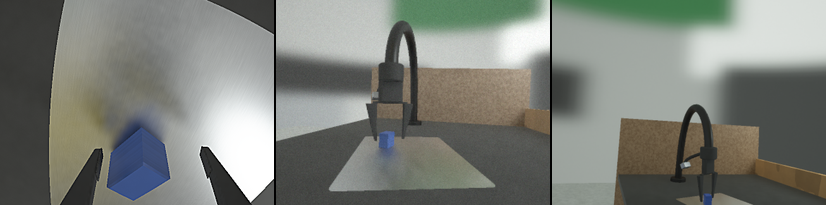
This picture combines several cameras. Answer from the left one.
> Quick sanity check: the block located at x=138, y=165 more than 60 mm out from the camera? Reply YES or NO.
YES.
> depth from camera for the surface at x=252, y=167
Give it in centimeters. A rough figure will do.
The camera is 19 cm from the surface at x=252, y=167.
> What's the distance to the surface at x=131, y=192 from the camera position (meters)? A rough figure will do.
About 0.14 m from the camera.
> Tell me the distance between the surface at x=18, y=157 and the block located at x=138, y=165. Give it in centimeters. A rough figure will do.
Around 14 cm.
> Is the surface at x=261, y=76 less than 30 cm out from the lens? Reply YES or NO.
YES.
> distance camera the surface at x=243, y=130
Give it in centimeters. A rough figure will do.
It's roughly 17 cm from the lens.
